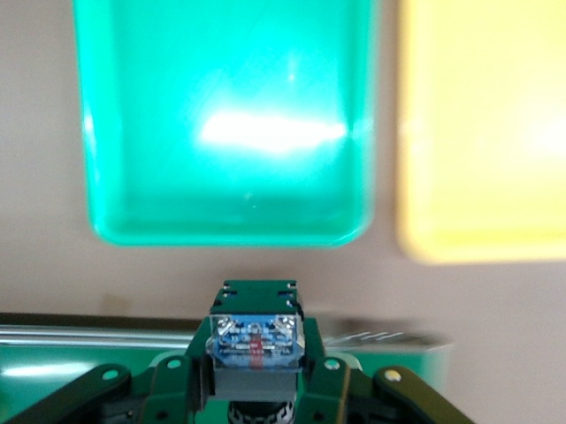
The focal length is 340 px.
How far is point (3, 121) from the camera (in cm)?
32.1
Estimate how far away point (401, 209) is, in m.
0.334
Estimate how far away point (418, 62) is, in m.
0.319
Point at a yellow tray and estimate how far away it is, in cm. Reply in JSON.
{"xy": [482, 196], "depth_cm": 34.0}
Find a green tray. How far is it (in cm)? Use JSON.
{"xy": [228, 108], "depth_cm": 32.3}
